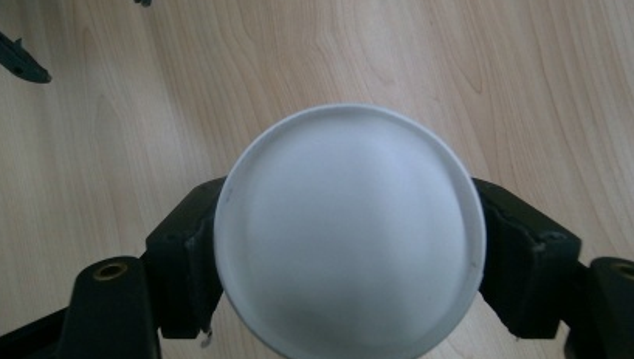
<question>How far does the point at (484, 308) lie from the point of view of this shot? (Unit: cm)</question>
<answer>24.1 cm</answer>
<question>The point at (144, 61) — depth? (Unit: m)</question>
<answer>0.270 m</answer>
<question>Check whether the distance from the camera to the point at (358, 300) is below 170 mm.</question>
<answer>yes</answer>
